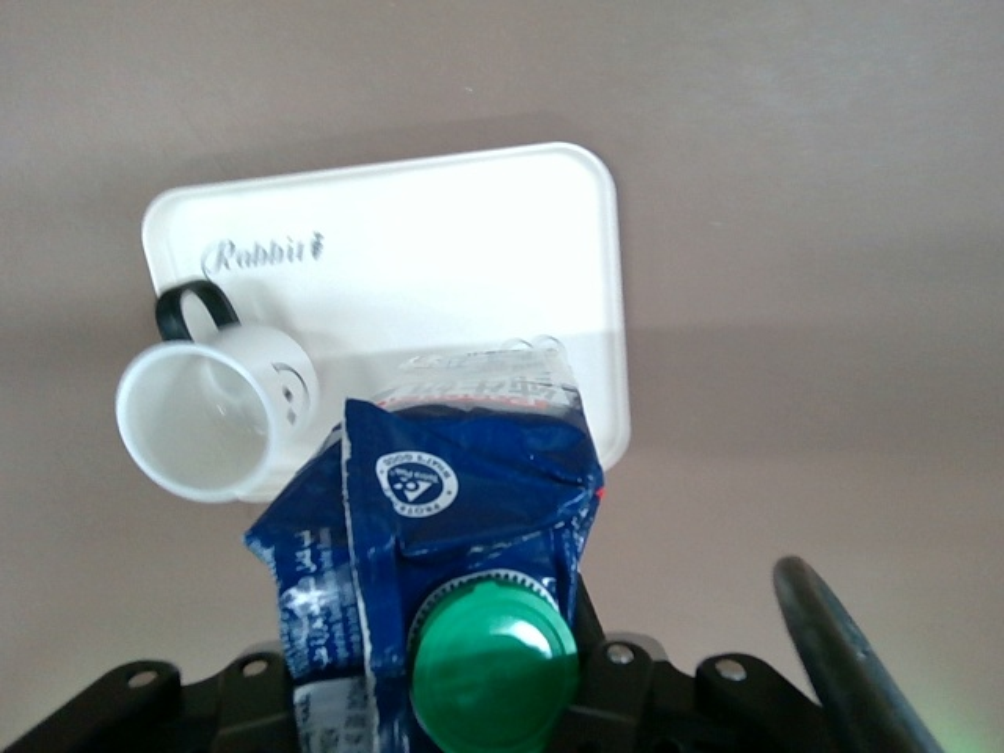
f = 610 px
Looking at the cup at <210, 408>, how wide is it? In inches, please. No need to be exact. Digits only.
4
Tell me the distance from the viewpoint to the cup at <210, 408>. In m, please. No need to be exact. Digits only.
0.42
